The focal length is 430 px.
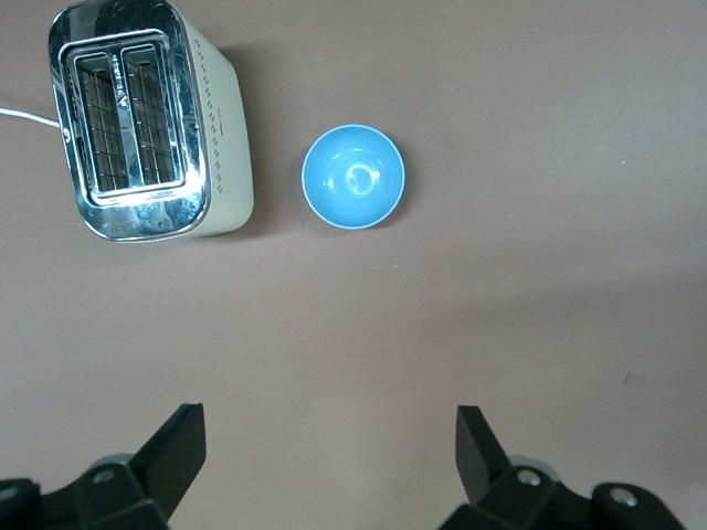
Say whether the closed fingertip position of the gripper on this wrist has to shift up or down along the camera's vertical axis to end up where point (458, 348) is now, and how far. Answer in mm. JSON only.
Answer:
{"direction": "down", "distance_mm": 53}

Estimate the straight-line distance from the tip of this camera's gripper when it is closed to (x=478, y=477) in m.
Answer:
0.062

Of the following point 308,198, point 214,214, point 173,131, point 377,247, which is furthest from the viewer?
point 377,247

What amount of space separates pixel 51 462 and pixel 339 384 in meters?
0.496

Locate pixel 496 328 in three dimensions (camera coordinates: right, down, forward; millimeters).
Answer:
(202, 85, 619)

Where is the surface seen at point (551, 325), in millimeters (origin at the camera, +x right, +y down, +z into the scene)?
(280, 80, 613)

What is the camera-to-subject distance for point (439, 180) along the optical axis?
604mm

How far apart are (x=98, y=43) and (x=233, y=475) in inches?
24.08

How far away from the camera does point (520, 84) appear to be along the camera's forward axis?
1.906ft

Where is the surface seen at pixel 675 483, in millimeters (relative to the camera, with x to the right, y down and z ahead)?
(469, 314, 626)

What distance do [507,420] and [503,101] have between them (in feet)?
1.504

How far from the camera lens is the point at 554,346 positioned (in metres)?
0.616

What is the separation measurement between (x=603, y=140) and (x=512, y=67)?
160 mm

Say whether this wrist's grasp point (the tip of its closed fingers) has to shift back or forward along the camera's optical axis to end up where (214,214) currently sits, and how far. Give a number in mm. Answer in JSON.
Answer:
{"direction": "forward", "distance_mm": 325}

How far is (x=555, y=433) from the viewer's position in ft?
2.066

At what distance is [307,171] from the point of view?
1.896 feet

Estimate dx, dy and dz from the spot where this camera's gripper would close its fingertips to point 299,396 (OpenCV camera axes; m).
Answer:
(-0.077, 0.132, 0.487)

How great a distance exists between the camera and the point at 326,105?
0.605 meters

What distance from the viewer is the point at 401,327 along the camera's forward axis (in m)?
0.629

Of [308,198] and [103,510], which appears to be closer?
[103,510]

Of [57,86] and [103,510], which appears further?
[57,86]

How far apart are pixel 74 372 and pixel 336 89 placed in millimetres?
596

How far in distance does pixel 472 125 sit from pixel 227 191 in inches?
13.49

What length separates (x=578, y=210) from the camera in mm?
593

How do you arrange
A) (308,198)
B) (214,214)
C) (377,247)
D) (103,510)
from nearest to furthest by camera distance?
(103,510) → (214,214) → (308,198) → (377,247)

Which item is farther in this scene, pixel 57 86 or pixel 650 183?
pixel 650 183

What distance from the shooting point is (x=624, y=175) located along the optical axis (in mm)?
584
